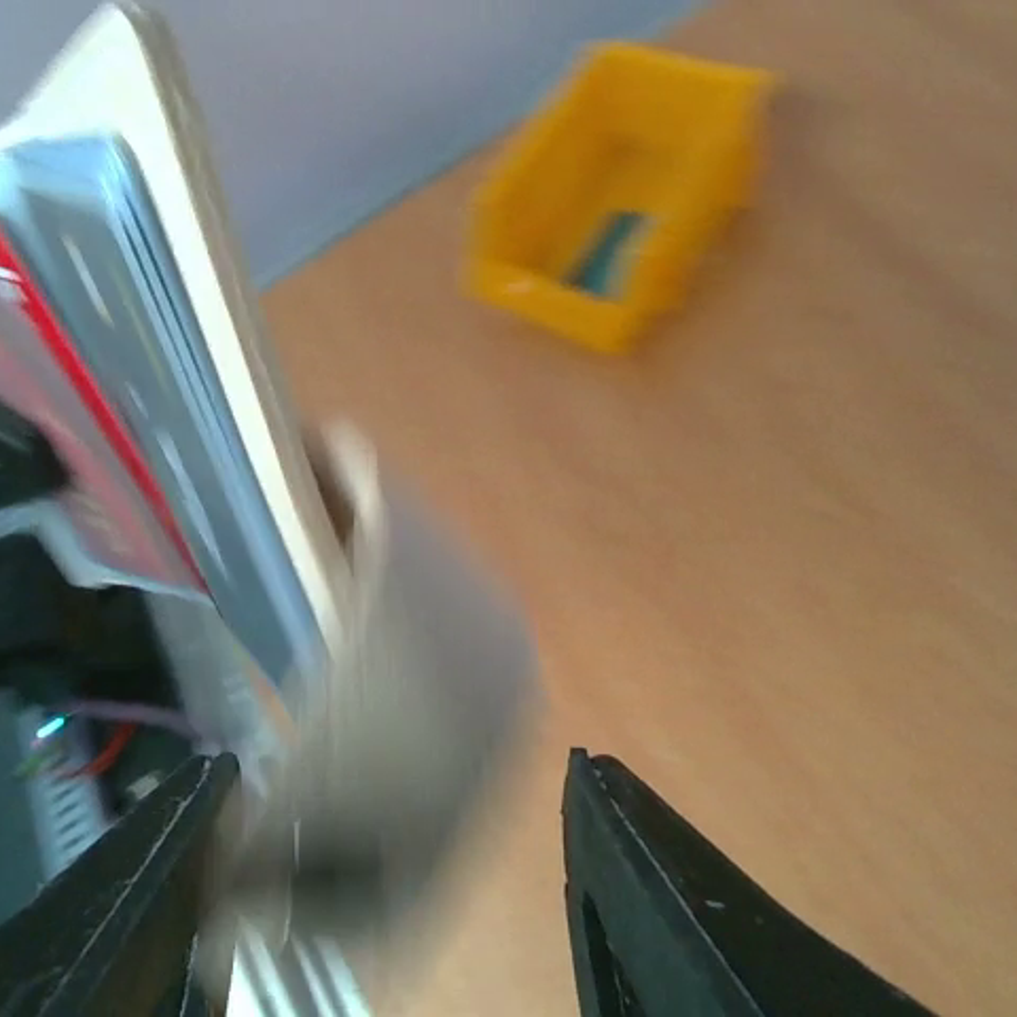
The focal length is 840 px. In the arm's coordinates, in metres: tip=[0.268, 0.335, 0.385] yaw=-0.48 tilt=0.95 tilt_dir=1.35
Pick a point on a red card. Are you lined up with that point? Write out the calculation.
Red card: pixel (43, 371)
Where the gripper would land if it went straight down: (653, 880)
Gap right in the picture ≈ -0.076 m
Gap up in the picture ≈ 0.080 m
Picture right, in the arm's axes = (cos(yaw), sin(yaw)) = (cos(-0.48), sin(-0.48)) = (0.887, -0.462)
Picture up, in the arm's axes = (-sin(yaw), cos(yaw)) = (0.462, 0.887)
Move = gap right * picture right + gap up * picture up = -0.076 * (0.887, -0.462) + 0.080 * (0.462, 0.887) = (-0.030, 0.106) m
Goal = tip + move = (0.268, 0.335) + (-0.030, 0.106) = (0.238, 0.441) m
Distance to move = sqrt((-0.030)^2 + 0.106^2) = 0.110 m
Lined up (within 0.02 m)? 0.110 >= 0.02, so no
